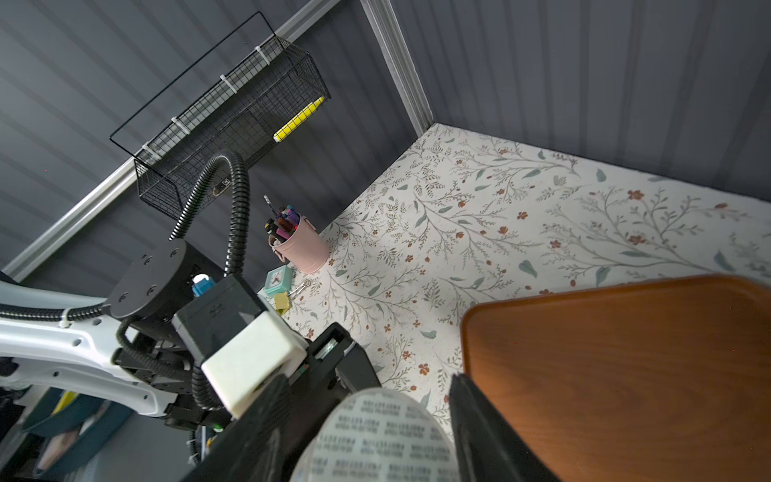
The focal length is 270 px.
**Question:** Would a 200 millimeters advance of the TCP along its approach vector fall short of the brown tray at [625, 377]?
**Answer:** Nope

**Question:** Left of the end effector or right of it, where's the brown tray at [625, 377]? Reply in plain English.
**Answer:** From the hand's current position, the brown tray at [625, 377] is to the right.

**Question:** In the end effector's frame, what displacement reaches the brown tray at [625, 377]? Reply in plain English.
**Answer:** The fingertips will meet the brown tray at [625, 377] after a gripper-frame move of 266 millimeters right, 165 millimeters down and 134 millimeters forward.

